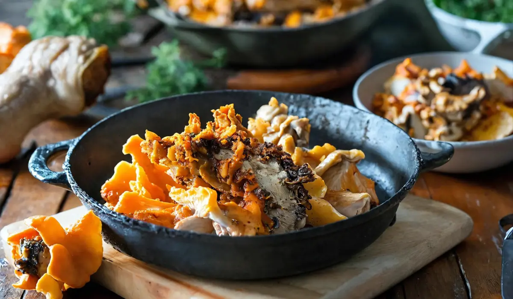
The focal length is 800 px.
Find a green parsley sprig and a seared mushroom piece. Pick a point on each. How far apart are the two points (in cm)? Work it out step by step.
Green parsley sprig: pixel (175, 73), depth ~ 88.3 cm
Seared mushroom piece: pixel (278, 189), depth ~ 52.6 cm
Offset across the image ~ 15.3 cm
Depth offset = 88.3 - 52.6 = 35.7 cm
Straight-line distance = sqrt(offset across the image**2 + depth offset**2) = sqrt(15.3**2 + 35.7**2) = 38.8 cm
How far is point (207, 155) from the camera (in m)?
0.528
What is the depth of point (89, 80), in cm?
81.7
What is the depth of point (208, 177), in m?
0.524
